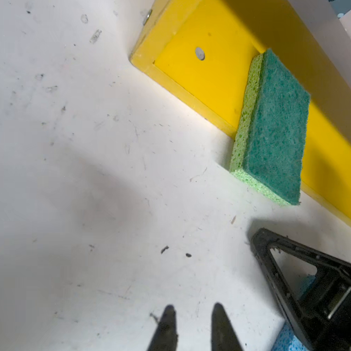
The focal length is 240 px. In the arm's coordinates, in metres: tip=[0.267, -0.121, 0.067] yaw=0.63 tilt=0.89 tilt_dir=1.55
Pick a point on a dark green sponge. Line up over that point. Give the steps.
Dark green sponge: at (272, 127)
Going straight down, the gripper lands at: (130, 288)
Gap right in the image ≈ 0.104 m
Gap up in the image ≈ 0.111 m
Image right, in the arm's axes = (cos(yaw), sin(yaw)) = (cos(0.63), sin(0.63)) = (0.808, 0.589)
Image up, in the arm's axes = (-sin(yaw), cos(yaw)) = (-0.589, 0.808)
Move = gap right · image right + gap up · image up = 0.104 · (0.808, 0.589) + 0.111 · (-0.589, 0.808) = (0.019, 0.151) m
Target = tip + move = (0.267, -0.121) + (0.019, 0.151) = (0.286, 0.030) m
Length of the move = √(0.019² + 0.151²) = 0.152 m
Already lined up (within 0.02 m)? 0.152 ≥ 0.02, so no
